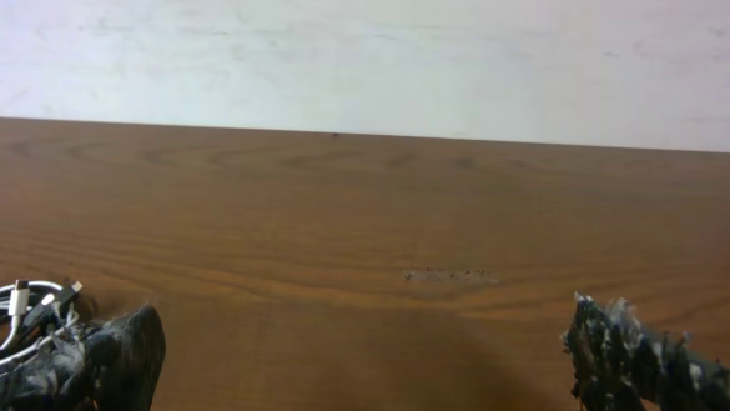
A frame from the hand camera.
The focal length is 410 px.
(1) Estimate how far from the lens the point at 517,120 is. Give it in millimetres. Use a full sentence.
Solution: The point at 517,120 appears at a camera distance of 565 millimetres.
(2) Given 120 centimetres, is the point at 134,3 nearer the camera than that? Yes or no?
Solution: yes
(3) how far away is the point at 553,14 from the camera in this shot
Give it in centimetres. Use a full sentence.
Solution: The point at 553,14 lies at roughly 49.6 centimetres from the camera.
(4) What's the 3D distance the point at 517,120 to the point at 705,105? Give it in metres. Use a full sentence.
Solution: The vector from the point at 517,120 to the point at 705,105 has a length of 0.245 metres.
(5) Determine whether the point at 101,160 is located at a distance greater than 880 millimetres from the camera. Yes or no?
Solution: no
